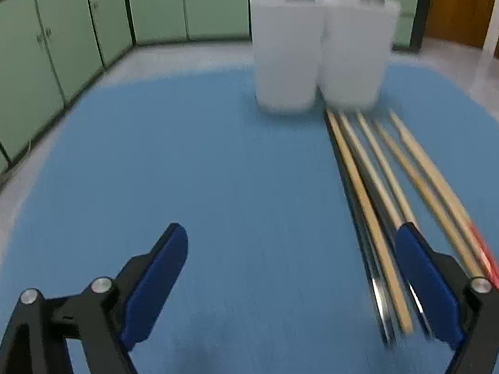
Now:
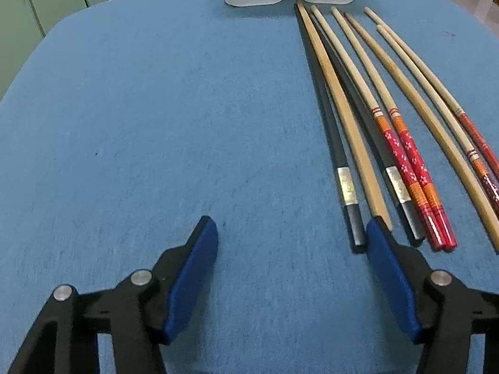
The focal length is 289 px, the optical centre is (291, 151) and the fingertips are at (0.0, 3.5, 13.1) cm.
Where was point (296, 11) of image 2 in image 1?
[325, 119]
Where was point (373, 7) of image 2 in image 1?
[394, 110]
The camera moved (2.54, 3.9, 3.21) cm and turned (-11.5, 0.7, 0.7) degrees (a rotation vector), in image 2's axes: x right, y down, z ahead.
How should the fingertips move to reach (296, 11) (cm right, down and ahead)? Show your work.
In image 1: (325, 119)
Lens distortion: too large to triangulate
Estimated depth ≈ 25.2 cm
Right of the camera ≈ 0.4 cm
Down from the camera ≈ -13.4 cm
Offset = (right, down, depth) − fingertips = (0.4, -13.4, 25.2) − (0.0, 3.5, 13.1) = (0.4, -16.9, 12.1) cm
Between the fingers? no
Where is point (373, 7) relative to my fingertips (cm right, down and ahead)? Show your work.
In image 1: (394, 110)
Lens distortion: too large to triangulate
Estimated depth ≈ 27.0 cm
Right of the camera ≈ 8.6 cm
Down from the camera ≈ -15.2 cm
Offset = (right, down, depth) − fingertips = (8.6, -15.2, 27.0) − (0.0, 3.5, 13.1) = (8.6, -18.7, 13.9) cm
Between the fingers? no
